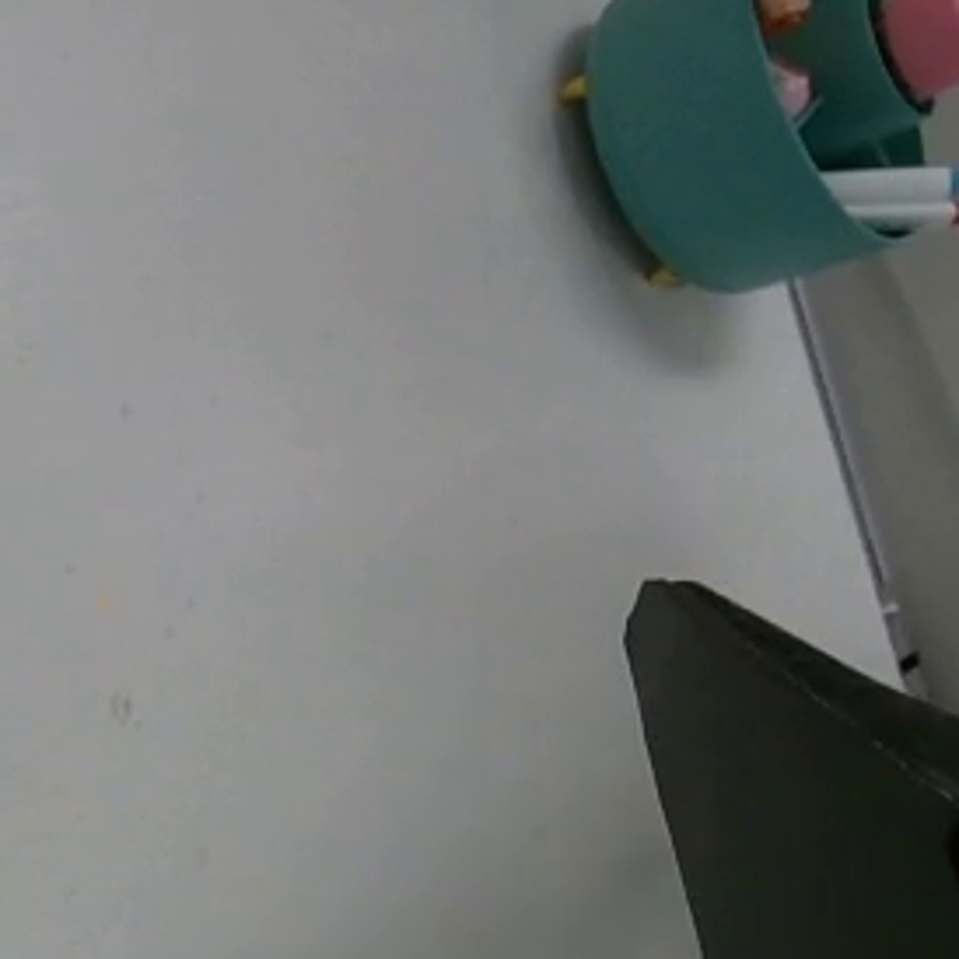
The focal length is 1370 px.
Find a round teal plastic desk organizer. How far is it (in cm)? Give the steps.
Location: (705, 145)
Edges: (600, 157), (878, 61)
Apparent size = √((878 − 600)² + (157 − 61)²) = 294 px
True size ≈ 11.0 cm
Distance = focal length × true size ÷ apparent size = 1370 × 11.0 ÷ 294 = 51.3 cm
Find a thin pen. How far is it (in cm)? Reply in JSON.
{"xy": [897, 187], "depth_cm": 55.4}
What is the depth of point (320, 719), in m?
0.407
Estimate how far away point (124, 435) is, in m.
0.382
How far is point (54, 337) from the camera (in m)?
0.373
